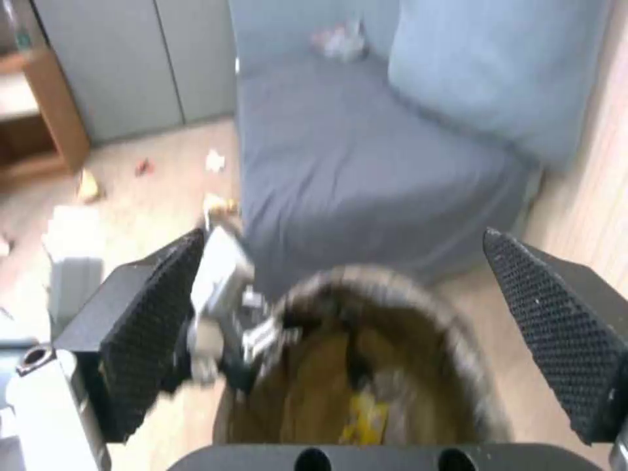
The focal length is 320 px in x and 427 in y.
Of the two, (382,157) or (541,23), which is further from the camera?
(382,157)

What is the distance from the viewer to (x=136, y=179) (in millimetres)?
1644

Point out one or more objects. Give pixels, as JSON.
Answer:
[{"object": "bin", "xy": [406, 281]}]

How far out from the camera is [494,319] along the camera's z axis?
84.5cm

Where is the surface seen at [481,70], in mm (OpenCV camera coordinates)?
(408, -301, 760)

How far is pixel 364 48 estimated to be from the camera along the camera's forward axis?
59.30 inches

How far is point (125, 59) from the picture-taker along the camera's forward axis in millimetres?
1800

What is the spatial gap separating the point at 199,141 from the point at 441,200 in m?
1.532

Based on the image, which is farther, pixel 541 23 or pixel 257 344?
pixel 541 23

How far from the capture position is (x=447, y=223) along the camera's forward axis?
2.620 ft

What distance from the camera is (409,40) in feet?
3.229

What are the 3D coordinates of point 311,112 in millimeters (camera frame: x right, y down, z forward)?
(-5, -317, 1081)

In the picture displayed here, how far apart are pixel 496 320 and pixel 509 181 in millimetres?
276

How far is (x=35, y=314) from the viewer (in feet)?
3.426

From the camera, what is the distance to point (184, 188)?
1.528m

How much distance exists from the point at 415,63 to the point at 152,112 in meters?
1.665

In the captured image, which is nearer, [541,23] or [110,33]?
[541,23]

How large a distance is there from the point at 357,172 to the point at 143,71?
5.393 feet
